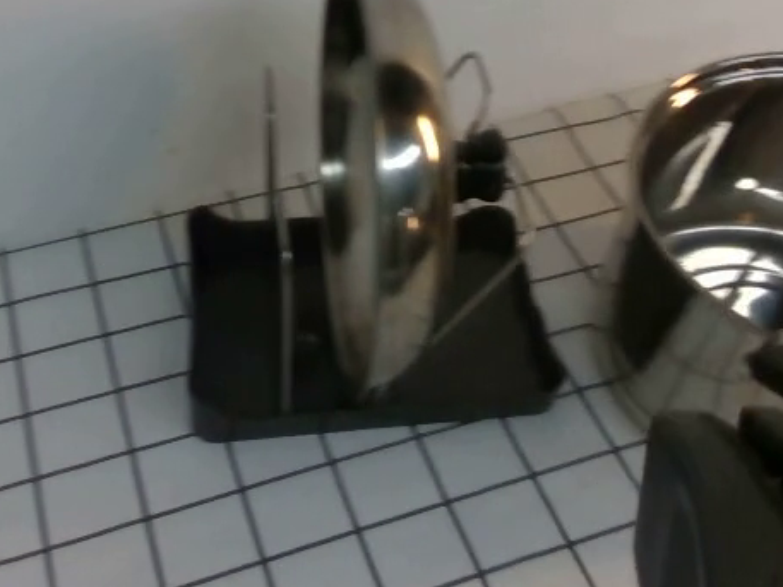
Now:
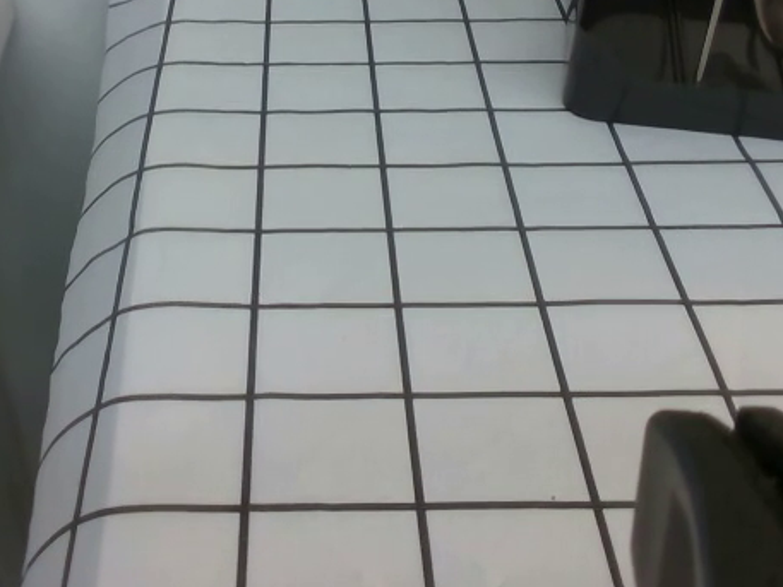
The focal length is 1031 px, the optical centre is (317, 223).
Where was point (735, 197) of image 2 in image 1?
[321, 508]
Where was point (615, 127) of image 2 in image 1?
[232, 446]
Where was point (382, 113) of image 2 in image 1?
[42, 480]
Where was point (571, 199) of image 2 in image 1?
[202, 546]
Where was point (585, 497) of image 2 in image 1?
out of view
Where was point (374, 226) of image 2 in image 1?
out of view
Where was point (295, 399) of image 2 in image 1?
out of view
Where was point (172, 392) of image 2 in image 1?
out of view
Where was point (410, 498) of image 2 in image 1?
out of view
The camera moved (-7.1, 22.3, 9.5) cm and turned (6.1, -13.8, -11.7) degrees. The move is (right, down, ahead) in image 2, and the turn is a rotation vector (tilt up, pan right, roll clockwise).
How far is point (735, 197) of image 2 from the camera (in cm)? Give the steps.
In image 1: (321, 508)
Lens distortion: small
Without the rotation = (321, 508) rotated by (-6.1, 13.8, 11.7) degrees = (503, 659)
Shift in y = 659 − 197 = 462 px
Pixels from centre = 659 − 223 = 436 px
Depth = (focal length × move down − pixels from centre × move ahead) / shift = (1031 × 22.3 − 436 × 9.5) / 462 = (22991.3 − 4142) / 462 = 18849.3 / 462 = 40.8 cm
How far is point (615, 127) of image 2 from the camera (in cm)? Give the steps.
In image 1: (232, 446)
Lens distortion: small
Without the rotation = (232, 446) rotated by (-6.1, 13.8, 11.7) degrees = (425, 568)
Shift in y = 568 − 127 = 441 px
Pixels from centre = 568 − 223 = 345 px
Depth = (focal length × move down − pixels from centre × move ahead) / shift = (1031 × 22.3 − 345 × 9.5) / 441 = (22991.3 − 3277.5) / 441 = 19713.8 / 441 = 44.7 cm
